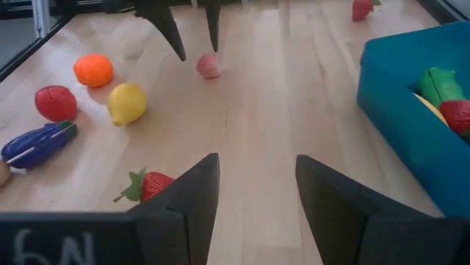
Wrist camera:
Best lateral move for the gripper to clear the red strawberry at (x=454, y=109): left.
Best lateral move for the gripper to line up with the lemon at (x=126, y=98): left.
